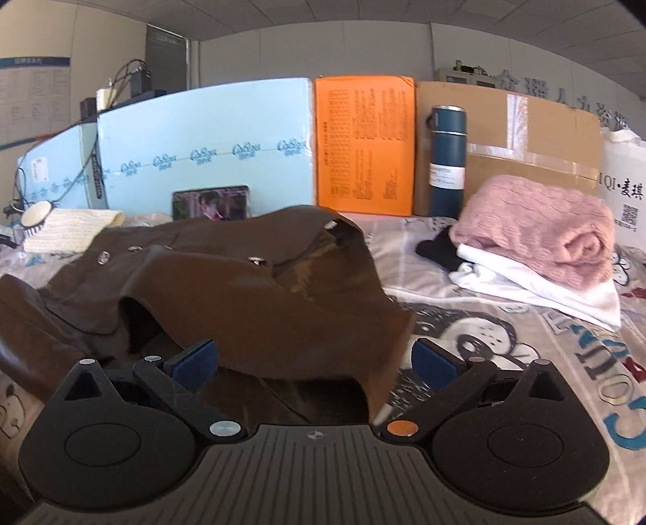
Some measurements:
How long would a straight line from the surface at <460, 290> to the surface at <569, 262> be? Roughly is fine.
129 mm
i need the depth for the surface at <443, 267>
Roughly is fine.
324 mm
Give a pixel on a white garment, and its distance along the optical axis in mm.
<525, 287>, 259 mm
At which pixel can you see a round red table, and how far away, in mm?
I don't see the round red table anywhere in the frame.
Taking the blue flask located at <448, 162> as the reference, how far behind it is the surface at <409, 25> in depth? Roughly is fine.
2320 mm
How far apart, point to point, are the surface at <439, 290> and the cardboard box located at <525, 137>? Roughly is fine.
405 mm
